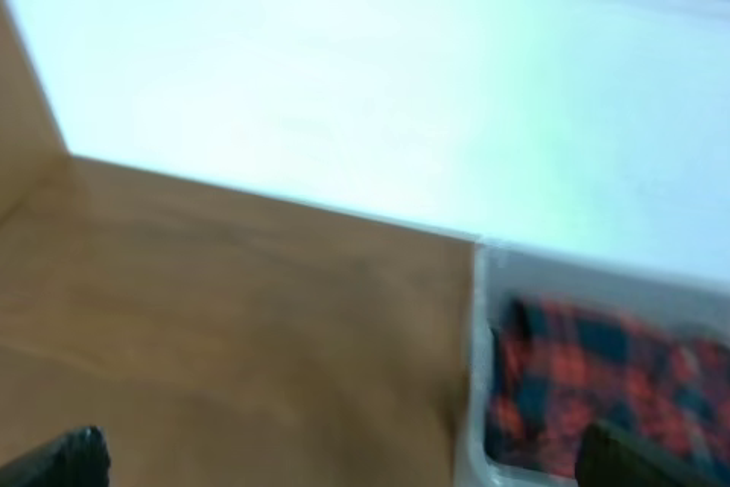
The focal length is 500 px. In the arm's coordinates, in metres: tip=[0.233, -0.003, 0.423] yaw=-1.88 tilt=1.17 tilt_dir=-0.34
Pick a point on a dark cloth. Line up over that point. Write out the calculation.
Dark cloth: at (590, 364)
Where the gripper would land: below the picture
Error right in the picture ≈ 0.244 m
Error up in the picture ≈ 0.182 m
Picture right, in the arm's axes = (cos(yaw), sin(yaw)) = (cos(-1.88), sin(-1.88)) = (-0.304, -0.953)
Picture up, in the arm's axes = (-sin(yaw), cos(yaw)) = (0.953, -0.304)
Move = error right · picture right + error up · picture up = 0.244 · (-0.304, -0.953) + 0.182 · (0.953, -0.304) = (0.099, -0.288) m
Target = tip + move = (0.233, -0.003) + (0.099, -0.288) = (0.332, -0.291) m
Length of the move = √(0.099² + (-0.288)²) = 0.305 m
Lined up before moving (within 0.02 m)? 0.305 ≥ 0.02, so no
